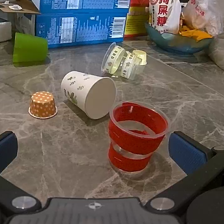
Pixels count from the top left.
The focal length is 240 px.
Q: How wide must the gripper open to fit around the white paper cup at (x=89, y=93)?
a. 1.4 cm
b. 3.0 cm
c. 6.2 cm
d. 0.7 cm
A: c
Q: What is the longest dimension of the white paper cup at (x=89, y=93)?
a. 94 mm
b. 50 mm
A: a
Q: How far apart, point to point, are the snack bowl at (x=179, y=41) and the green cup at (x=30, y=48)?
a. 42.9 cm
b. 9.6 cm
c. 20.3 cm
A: a
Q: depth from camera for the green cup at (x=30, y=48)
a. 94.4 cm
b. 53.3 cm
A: b
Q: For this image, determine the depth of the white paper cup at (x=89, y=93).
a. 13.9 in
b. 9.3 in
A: a
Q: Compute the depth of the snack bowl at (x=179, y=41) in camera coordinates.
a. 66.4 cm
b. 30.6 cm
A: a
